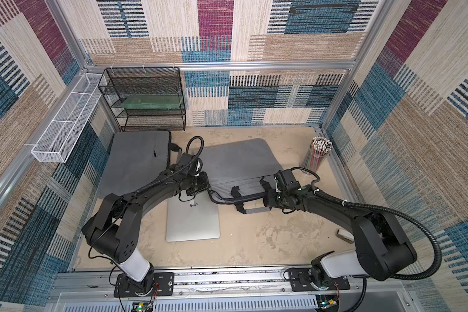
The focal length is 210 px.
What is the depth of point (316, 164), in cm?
97.9
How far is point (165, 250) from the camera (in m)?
0.829
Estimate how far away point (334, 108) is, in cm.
116.0
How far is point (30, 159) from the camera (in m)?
0.635
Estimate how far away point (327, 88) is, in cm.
109.3
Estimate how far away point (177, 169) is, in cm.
73.5
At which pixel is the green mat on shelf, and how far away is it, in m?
(131, 101), 1.007 m
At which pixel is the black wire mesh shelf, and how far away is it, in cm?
(141, 99), 99.7 cm
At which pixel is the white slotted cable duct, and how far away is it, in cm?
(283, 303), 71.9 cm
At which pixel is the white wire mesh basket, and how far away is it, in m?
(53, 145), 0.712 m
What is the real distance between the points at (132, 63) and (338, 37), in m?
0.879
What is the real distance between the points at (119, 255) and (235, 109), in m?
0.915
